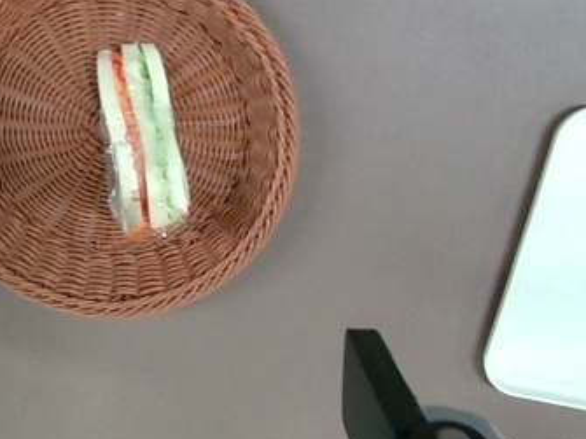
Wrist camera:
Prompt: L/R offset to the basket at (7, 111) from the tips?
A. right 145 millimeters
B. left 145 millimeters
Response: B

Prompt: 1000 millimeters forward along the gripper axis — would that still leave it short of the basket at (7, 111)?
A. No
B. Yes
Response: A

